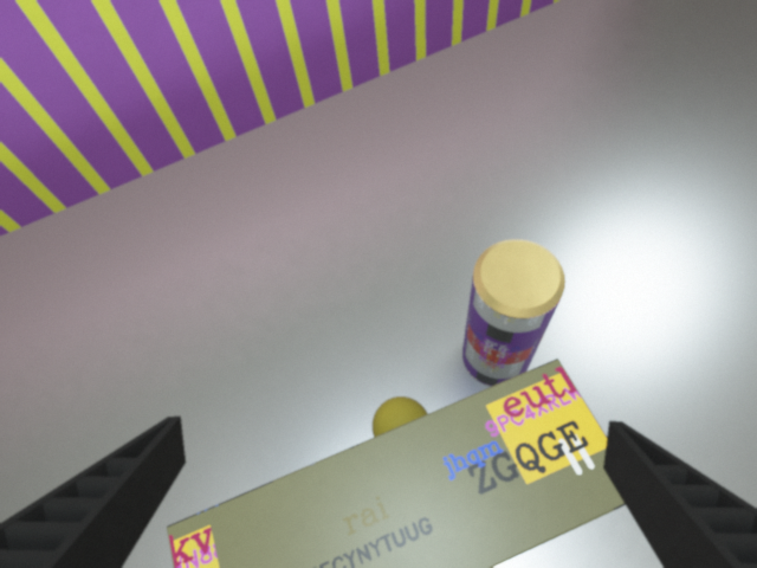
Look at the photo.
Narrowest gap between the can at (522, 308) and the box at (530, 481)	0.033m
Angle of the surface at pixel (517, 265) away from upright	90 degrees
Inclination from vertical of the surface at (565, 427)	90 degrees
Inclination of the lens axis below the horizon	61 degrees
